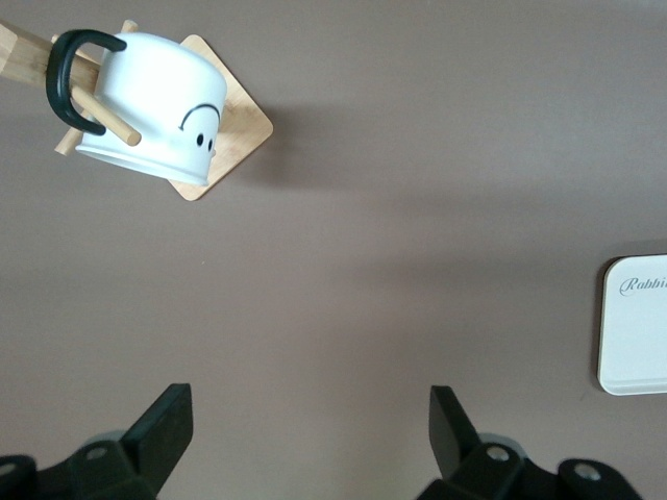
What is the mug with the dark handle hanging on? It is hanging on a wooden stand with pegs.
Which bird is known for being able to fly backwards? The hummingbird
What's the left-right and up-down distance between where the gripper is pointing and the cup at (156, 103)? Adjust 11.1 centimetres left and 15.4 centimetres up.
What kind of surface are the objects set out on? A plain greyish-brown surface
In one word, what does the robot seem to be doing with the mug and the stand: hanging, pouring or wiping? Hanging
